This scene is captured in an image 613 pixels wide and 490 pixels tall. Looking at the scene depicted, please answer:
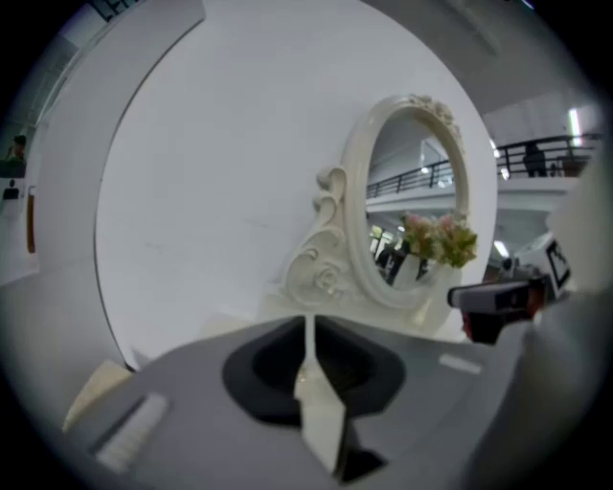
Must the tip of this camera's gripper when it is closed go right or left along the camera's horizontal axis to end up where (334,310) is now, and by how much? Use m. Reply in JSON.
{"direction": "right", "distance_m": 0.058}

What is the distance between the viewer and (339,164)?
29.3 centimetres

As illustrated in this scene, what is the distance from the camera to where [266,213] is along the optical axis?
29.8 centimetres

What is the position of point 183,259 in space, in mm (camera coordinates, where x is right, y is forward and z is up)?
(-299, 285, -34)

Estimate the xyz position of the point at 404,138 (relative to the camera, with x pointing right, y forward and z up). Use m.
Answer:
(0.276, 0.309, 0.306)

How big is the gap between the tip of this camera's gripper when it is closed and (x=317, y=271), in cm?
18.0

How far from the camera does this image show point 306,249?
28.9 centimetres

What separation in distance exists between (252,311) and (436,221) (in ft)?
1.80

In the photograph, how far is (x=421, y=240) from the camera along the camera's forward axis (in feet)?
1.16

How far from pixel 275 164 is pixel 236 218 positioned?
0.474ft

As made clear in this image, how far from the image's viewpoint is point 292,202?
0.987 feet

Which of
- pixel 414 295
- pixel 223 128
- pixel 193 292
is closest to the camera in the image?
pixel 223 128

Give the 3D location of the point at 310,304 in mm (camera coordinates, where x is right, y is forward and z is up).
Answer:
(7, 311, -133)

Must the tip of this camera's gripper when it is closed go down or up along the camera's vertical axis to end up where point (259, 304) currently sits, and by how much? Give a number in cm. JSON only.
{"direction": "down", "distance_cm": 7.8}

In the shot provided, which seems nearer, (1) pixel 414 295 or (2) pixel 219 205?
(2) pixel 219 205

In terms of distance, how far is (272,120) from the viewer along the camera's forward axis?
26.1cm

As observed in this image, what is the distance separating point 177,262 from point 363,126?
0.54 m

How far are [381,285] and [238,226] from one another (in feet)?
1.17

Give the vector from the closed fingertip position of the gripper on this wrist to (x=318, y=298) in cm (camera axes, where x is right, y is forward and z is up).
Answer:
(1.6, 20.0, -6.4)

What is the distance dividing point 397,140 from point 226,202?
467mm

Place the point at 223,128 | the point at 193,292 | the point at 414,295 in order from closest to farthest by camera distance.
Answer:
the point at 223,128 → the point at 193,292 → the point at 414,295

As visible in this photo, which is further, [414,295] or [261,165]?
[414,295]

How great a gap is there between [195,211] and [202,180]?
70 mm

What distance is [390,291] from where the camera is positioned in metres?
0.33

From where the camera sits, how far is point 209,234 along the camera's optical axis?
0.941ft

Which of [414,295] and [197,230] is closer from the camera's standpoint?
[197,230]

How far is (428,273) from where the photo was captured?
0.38 metres
